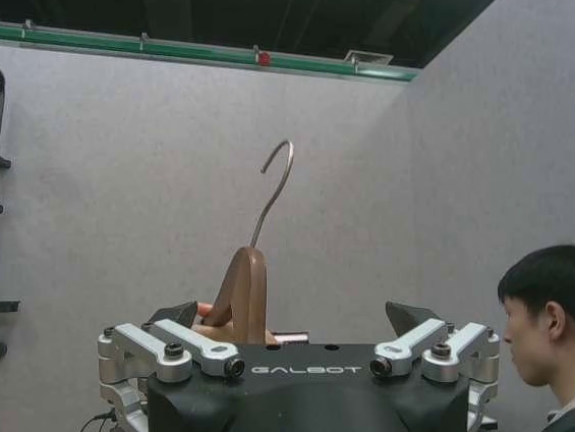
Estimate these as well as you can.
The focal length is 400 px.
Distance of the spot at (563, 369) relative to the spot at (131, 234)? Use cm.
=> 143.9 cm.
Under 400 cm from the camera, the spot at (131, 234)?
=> Yes.
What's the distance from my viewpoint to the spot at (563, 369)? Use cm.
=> 65.0 cm.
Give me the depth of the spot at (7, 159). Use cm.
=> 153.4 cm.
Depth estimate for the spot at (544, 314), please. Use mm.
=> 678 mm.
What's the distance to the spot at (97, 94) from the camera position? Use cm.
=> 165.7 cm.
